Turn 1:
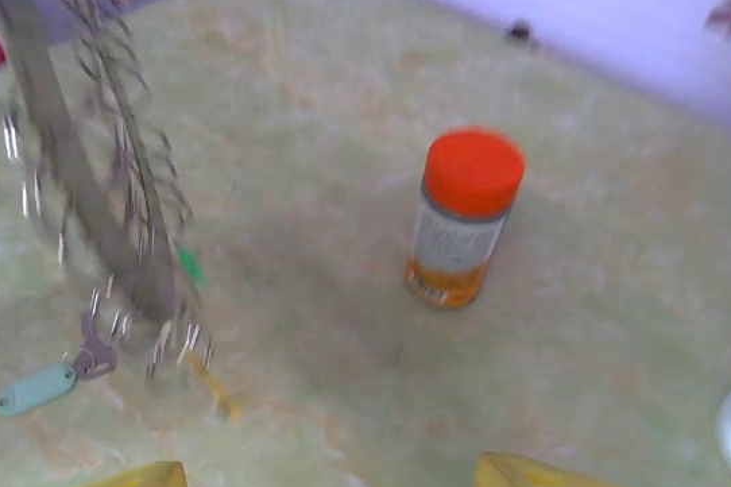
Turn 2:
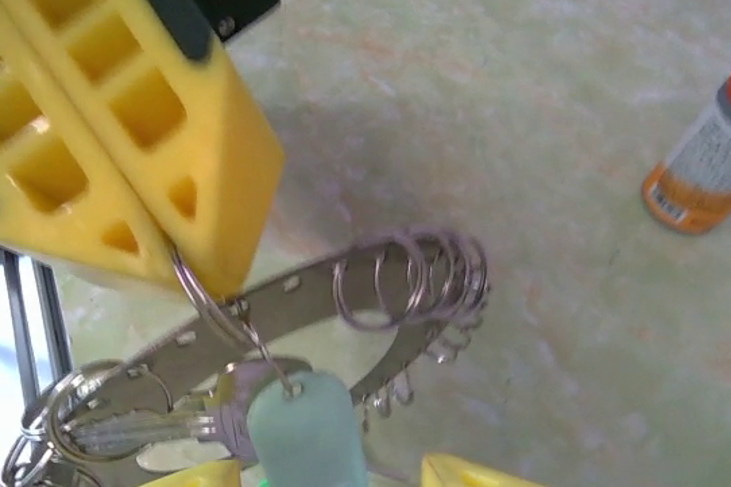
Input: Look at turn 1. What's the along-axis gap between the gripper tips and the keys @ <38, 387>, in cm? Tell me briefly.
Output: Estimated 19.4 centimeters.
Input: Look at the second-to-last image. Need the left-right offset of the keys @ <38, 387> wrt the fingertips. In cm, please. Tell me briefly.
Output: Approximately 17.5 centimeters left.
